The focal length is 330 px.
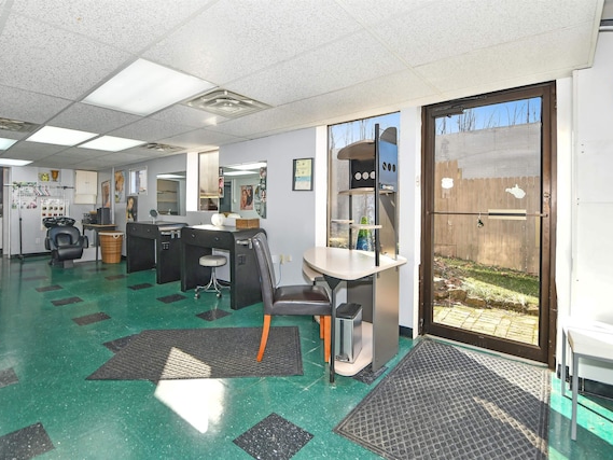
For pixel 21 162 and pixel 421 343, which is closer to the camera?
pixel 421 343

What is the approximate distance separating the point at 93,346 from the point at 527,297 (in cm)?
400

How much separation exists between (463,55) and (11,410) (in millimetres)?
3742

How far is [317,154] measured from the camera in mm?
4071

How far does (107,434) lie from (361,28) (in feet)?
9.03

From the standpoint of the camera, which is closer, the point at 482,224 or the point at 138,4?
the point at 138,4

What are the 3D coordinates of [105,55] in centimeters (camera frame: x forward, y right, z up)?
(217, -138, 119)

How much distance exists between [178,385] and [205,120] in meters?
2.78

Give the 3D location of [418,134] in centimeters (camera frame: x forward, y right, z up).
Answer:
(334, 113, 97)

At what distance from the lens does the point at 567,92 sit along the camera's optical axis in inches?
103

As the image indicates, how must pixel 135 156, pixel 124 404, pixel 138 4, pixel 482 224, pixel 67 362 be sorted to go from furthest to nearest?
pixel 135 156
pixel 482 224
pixel 67 362
pixel 124 404
pixel 138 4

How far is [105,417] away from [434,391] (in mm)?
2203

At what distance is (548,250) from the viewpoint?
2.80 metres

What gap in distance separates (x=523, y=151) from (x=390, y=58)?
1.56m

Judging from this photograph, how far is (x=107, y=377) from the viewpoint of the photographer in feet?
7.93

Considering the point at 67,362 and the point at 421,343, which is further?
the point at 421,343

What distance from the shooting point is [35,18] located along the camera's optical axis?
1728 millimetres

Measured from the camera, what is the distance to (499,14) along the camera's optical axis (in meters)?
1.78

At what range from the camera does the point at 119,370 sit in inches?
99.9

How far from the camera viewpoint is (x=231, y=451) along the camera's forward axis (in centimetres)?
172

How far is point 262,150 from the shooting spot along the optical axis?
15.3ft

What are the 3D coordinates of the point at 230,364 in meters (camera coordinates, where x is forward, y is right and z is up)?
(2.69, -0.64, -1.12)

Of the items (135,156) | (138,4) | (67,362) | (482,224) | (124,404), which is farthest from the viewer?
(135,156)
